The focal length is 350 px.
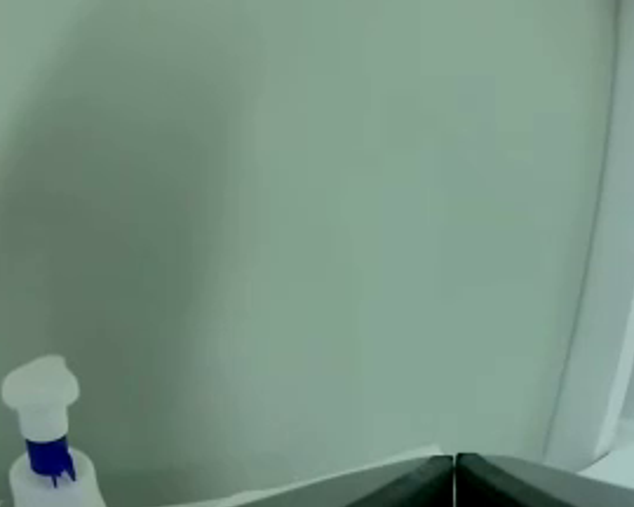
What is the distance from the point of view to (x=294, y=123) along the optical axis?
0.416 meters

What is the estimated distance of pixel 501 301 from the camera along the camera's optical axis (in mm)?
618

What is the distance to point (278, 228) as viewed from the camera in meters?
0.419

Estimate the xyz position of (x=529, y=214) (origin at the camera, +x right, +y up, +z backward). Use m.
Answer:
(0.425, 0.091, -0.638)

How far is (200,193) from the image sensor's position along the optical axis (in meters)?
0.381

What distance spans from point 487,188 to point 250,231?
408mm

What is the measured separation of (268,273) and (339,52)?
280 mm

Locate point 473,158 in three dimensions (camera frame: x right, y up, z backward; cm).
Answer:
(25.0, 16.7, -54.9)

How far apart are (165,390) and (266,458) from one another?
0.514 ft

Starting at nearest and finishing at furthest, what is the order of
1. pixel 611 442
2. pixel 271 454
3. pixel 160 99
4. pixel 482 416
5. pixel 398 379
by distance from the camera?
pixel 160 99, pixel 271 454, pixel 398 379, pixel 482 416, pixel 611 442

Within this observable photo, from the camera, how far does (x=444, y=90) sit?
50.8 cm

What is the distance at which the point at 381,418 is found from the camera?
507mm

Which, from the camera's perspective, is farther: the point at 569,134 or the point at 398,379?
the point at 569,134

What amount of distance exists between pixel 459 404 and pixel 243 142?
1.835 ft

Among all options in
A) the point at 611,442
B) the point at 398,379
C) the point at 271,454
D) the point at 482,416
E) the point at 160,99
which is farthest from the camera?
the point at 611,442

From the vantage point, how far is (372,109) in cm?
45.8

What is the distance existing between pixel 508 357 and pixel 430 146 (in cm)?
47.4

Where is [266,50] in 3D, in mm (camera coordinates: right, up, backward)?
(-67, 223, -393)

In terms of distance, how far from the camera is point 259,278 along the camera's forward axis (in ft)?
1.360

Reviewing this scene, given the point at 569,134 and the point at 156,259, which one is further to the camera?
the point at 569,134

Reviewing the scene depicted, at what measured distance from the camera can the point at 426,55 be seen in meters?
0.486

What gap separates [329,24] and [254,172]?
0.207 meters

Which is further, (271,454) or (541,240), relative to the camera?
(541,240)
